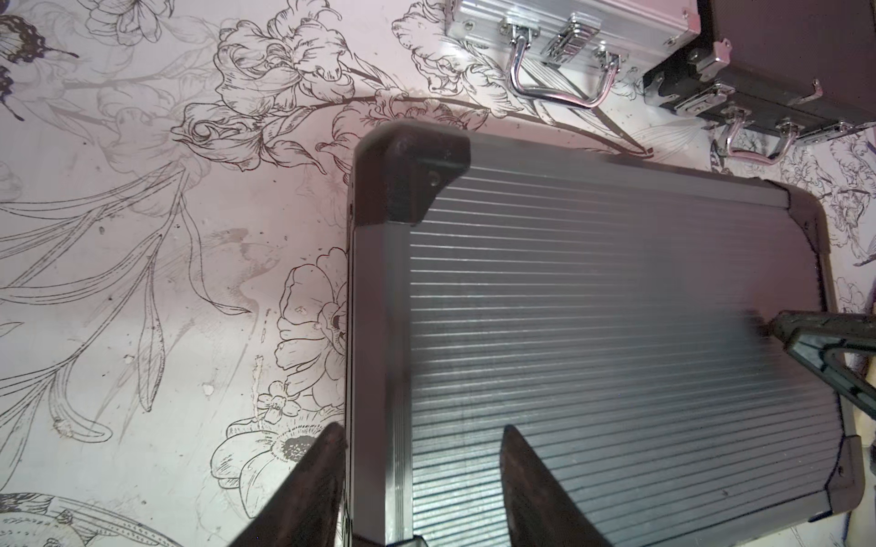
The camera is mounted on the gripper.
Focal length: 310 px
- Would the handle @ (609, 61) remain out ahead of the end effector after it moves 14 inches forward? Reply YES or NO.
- NO
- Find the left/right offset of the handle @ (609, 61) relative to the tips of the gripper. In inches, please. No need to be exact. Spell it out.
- Seven inches to the right
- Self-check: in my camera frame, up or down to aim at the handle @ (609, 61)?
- Up
